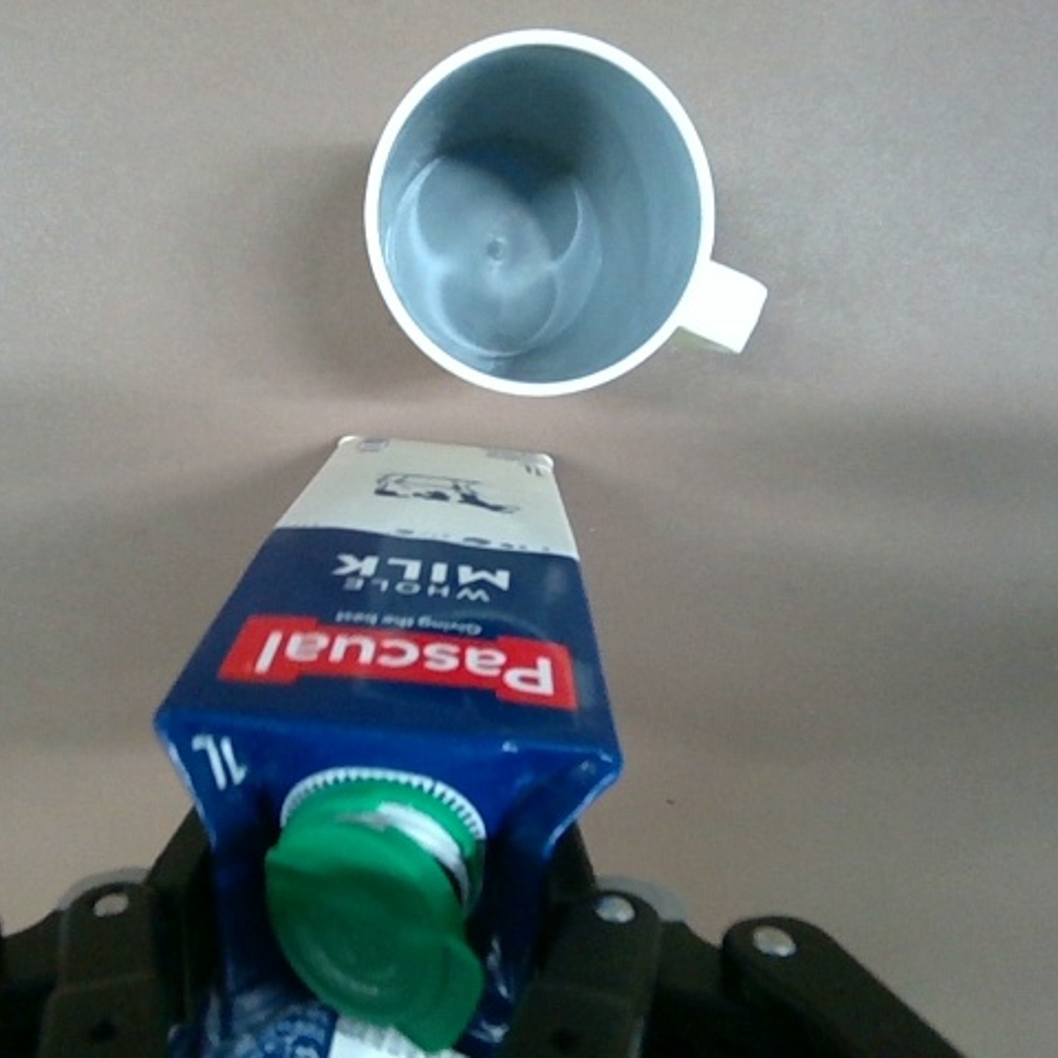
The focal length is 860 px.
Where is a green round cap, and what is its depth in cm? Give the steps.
Pixel: (366, 898)
Endpoints: (268, 918), (465, 912)
Size in the image = √((465 - 268)² + (918 - 912)²) = 197 px
True size ≈ 2.7 cm
Depth = focal length × true size / size in the image = 860 × 2.7 / 197 = 11.8 cm
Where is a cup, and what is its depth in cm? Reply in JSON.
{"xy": [543, 203], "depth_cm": 28.5}
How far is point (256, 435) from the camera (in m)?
0.304
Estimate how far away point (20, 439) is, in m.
0.301
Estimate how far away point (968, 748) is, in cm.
34.6
